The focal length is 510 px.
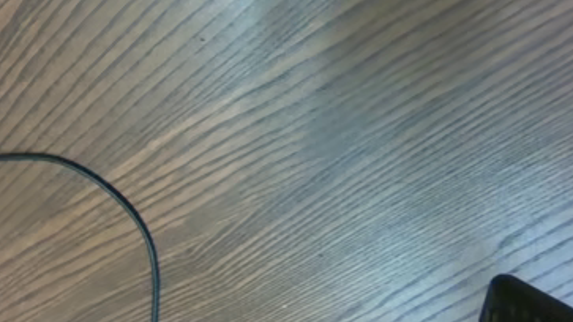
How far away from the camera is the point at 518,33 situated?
0.268 meters

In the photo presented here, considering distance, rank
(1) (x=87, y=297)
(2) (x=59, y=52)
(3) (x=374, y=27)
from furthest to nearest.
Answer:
(1) (x=87, y=297) → (2) (x=59, y=52) → (3) (x=374, y=27)

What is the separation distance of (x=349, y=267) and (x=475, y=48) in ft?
0.501

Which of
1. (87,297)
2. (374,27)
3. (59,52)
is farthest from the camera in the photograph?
(87,297)

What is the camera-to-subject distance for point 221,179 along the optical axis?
32.1cm

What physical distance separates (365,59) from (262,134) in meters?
0.074

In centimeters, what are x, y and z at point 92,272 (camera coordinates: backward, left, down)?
(-36.3, 13.9, 7.9)

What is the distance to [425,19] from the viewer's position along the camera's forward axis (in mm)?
270

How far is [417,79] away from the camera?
0.283m

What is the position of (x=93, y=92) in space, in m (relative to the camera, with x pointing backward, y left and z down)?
(-0.307, 0.120, -0.043)

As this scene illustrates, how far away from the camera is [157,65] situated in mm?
295

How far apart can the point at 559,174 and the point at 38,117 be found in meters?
0.312

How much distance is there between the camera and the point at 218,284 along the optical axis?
1.162 feet

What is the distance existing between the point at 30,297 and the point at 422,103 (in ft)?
1.031

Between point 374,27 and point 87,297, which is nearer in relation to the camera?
point 374,27

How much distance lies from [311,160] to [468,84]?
3.77 inches

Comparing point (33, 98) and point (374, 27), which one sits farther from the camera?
point (33, 98)

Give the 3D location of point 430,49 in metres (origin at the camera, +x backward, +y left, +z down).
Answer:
(-0.276, -0.076, -0.060)

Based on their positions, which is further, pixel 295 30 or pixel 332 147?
pixel 332 147

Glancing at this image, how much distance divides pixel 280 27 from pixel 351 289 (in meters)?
0.174

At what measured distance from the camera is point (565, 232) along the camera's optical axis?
12.23 inches

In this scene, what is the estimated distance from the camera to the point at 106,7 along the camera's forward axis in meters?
0.284

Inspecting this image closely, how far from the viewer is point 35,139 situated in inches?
12.80
